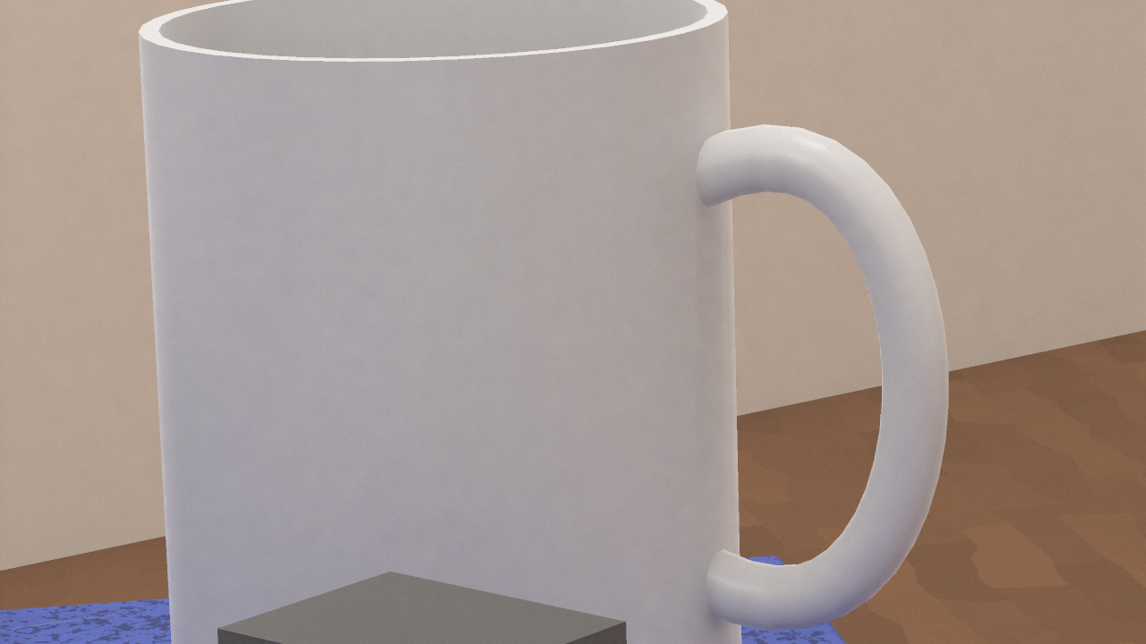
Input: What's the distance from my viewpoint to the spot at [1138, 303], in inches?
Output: Depth: 158.7 inches.
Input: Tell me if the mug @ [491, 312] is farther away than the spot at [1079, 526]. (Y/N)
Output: N
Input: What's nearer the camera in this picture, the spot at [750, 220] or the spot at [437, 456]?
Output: The spot at [437, 456], it seems.
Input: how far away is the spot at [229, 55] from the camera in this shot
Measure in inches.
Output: About 21.9 inches.
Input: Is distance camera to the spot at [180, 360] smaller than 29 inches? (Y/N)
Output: Y
